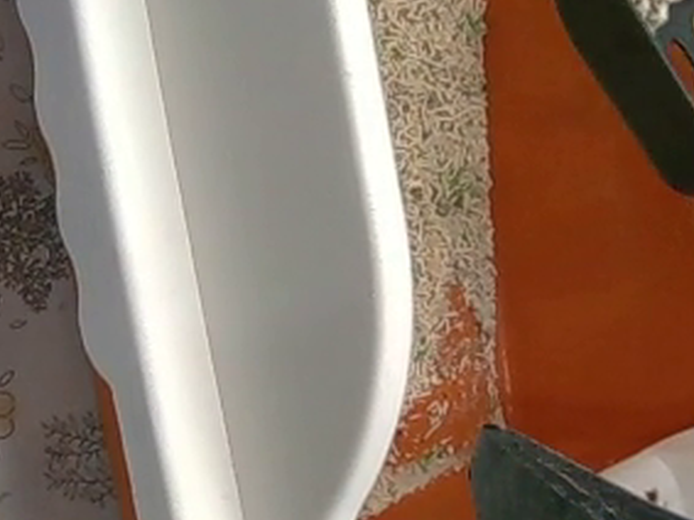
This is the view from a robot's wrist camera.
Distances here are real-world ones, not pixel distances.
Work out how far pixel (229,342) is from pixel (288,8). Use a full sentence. A string stretched from pixel (229,342) to pixel (288,8) would measure 0.082 m.
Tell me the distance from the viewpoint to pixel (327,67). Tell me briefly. The scene depth at pixel (327,67) is 0.209 m.
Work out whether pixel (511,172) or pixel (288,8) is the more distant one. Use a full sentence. Between pixel (511,172) and pixel (288,8), the one lying at greater depth is pixel (511,172).
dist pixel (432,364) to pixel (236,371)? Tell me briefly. Going straight from pixel (432,364) to pixel (236,371) covers 0.212 m.
